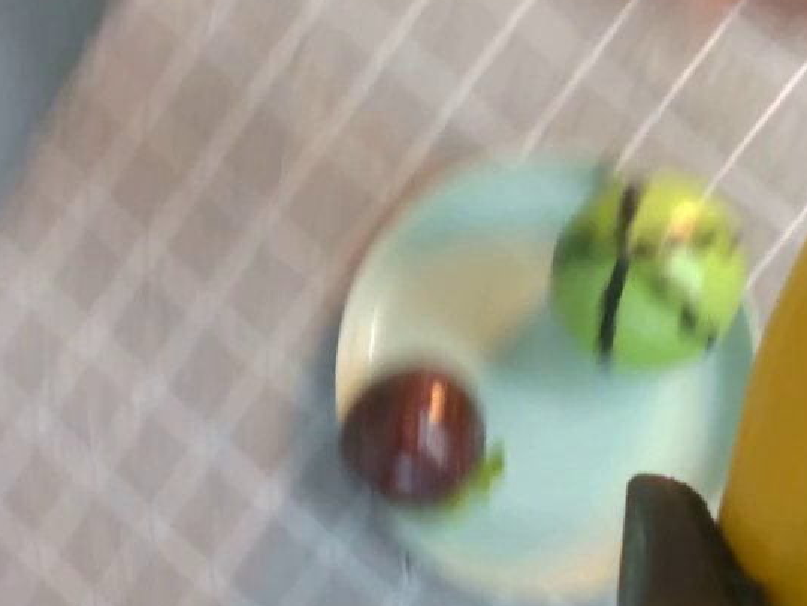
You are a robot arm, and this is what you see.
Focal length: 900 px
How far into the scene is the plate, counting from the camera? (in mm) -> 456mm
The dark red speckled fruit: how wide? (in mm) -> 62mm
What's the distance from my viewpoint to the dark red speckled fruit? (in mm) -> 414mm
